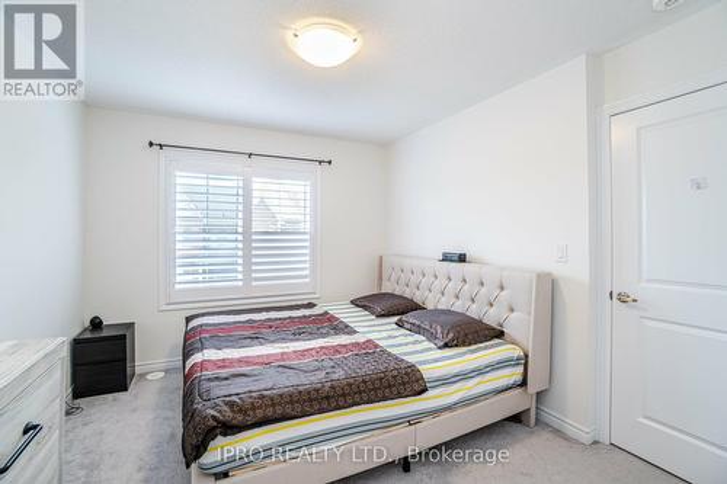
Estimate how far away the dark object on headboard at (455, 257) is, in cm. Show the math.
Edges: (441, 256), (467, 257)
Physical size ~ 24.5 cm
Size in pixels = sqrt((467 - 441)**2 + (257 - 256)**2) = 26 px
Focal length ~ 330 px
Distance = focal length * physical size / size in pixels = 330 * 24.5 / 26 = 311.0 cm
